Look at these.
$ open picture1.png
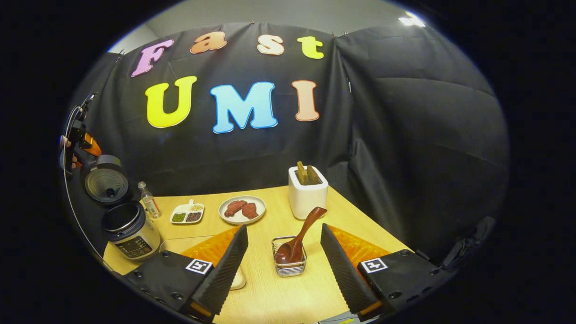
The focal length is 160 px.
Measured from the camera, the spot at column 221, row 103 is 689 mm away.
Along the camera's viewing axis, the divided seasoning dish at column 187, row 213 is 512 mm out.
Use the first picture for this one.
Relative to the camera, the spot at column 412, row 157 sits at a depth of 620 mm.
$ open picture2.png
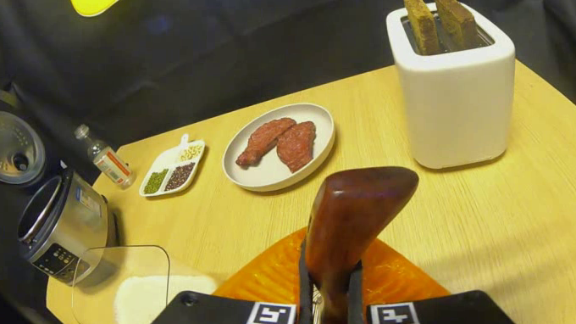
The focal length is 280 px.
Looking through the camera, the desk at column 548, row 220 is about 168 mm away.
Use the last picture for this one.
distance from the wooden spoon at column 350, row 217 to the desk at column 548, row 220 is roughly 253 mm
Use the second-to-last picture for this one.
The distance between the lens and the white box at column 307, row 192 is 481 mm.
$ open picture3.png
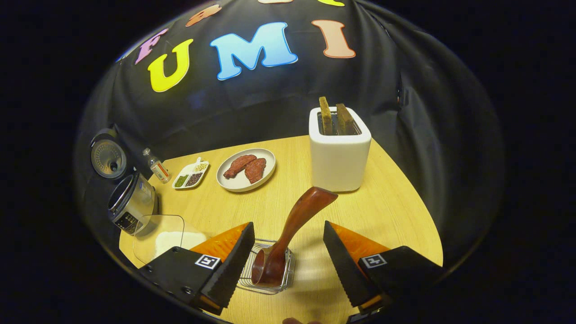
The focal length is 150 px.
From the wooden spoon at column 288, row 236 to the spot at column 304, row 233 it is 142 mm.
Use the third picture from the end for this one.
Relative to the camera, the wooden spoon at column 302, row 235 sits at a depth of 313 mm.
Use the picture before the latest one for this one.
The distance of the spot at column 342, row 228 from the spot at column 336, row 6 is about 590 mm.
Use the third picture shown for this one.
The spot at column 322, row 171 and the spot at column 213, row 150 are 572 mm apart.
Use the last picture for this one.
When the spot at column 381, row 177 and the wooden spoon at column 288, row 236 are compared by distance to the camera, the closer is the wooden spoon at column 288, row 236.
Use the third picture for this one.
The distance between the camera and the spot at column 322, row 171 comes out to 286 mm.
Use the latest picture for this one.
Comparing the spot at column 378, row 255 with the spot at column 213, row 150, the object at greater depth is the spot at column 213, row 150.
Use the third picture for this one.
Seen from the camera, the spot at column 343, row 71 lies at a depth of 486 mm.
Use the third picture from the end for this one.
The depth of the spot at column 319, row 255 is 346 mm.
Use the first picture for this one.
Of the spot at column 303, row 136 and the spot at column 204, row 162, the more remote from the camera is the spot at column 303, row 136.
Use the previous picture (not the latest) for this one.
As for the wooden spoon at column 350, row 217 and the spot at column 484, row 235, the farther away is the spot at column 484, row 235.
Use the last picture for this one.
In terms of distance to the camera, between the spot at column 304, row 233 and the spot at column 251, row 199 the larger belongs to the spot at column 251, row 199.
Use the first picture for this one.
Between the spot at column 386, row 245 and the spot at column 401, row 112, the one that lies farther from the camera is the spot at column 401, row 112.
